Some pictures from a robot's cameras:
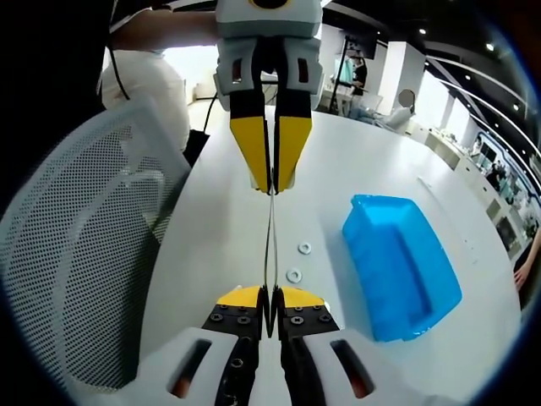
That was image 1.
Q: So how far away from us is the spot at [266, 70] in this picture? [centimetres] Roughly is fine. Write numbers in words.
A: Eleven centimetres
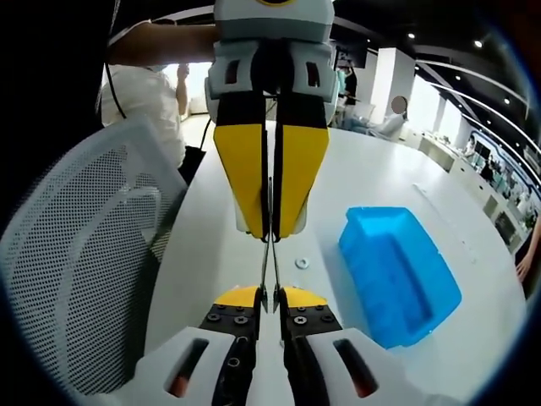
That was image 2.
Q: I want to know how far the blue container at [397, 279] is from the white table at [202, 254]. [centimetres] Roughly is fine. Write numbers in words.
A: Twenty-five centimetres
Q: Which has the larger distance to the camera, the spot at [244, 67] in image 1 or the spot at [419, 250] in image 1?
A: The spot at [419, 250] in image 1
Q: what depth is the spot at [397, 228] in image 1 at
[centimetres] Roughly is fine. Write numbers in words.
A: Twenty-three centimetres
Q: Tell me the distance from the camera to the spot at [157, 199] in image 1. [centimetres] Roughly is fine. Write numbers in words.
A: Twenty-two centimetres
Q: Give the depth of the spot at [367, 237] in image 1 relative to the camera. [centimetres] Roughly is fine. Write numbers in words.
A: Sixteen centimetres
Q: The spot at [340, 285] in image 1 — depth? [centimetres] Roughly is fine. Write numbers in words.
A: Seventeen centimetres
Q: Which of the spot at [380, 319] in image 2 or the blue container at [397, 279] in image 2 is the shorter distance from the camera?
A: The spot at [380, 319] in image 2
